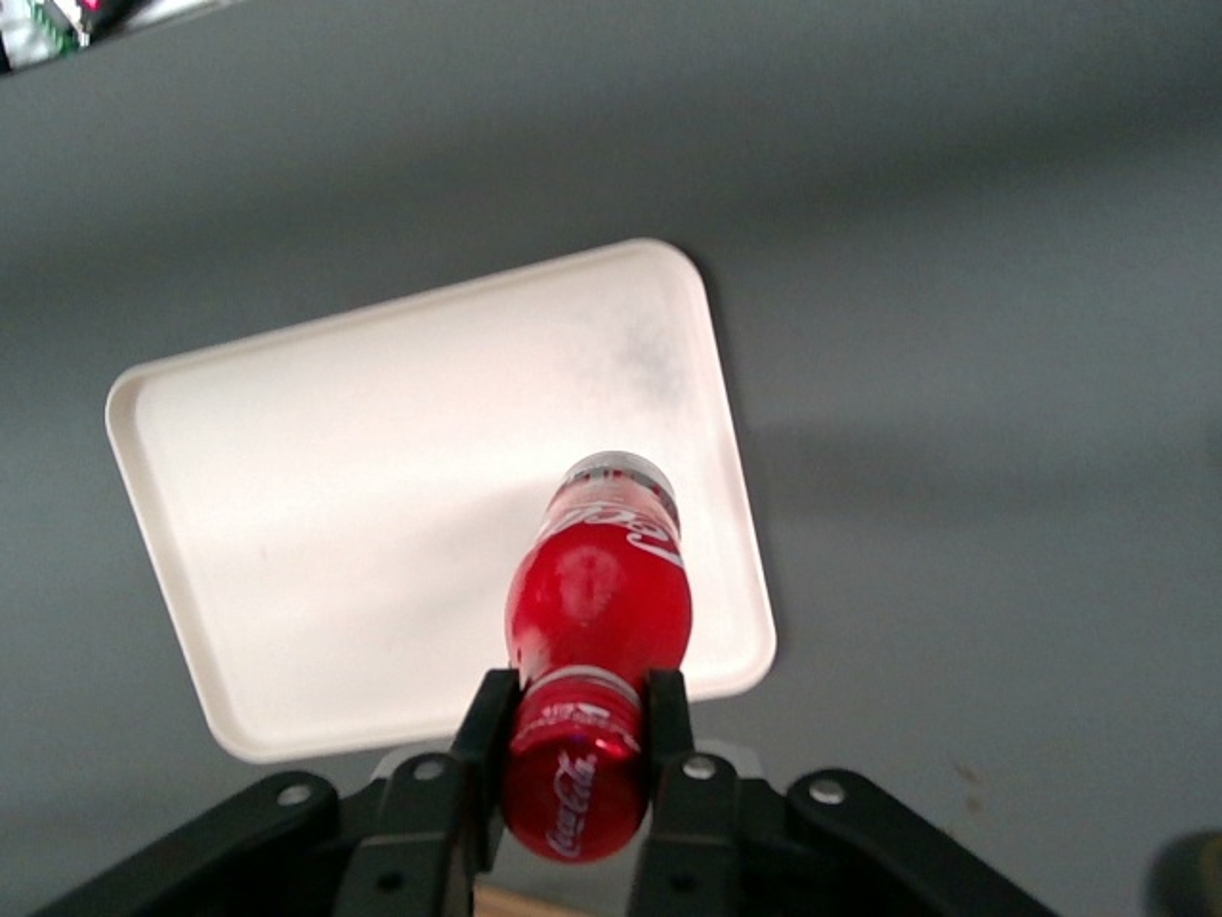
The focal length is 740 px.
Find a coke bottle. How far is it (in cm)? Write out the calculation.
Location: (596, 583)
Endpoints: (509, 656), (681, 660)
Apparent span = √((681 - 509)² + (660 - 656)²) = 172 px
Actual span ≈ 4.1 cm
Distance = focal length × actual span / apparent span = 740 × 4.1 / 172 = 17.6 cm
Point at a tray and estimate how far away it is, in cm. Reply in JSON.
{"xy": [346, 497], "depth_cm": 44.9}
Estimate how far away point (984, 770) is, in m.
0.44
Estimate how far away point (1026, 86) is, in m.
0.37
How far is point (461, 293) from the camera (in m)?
0.42
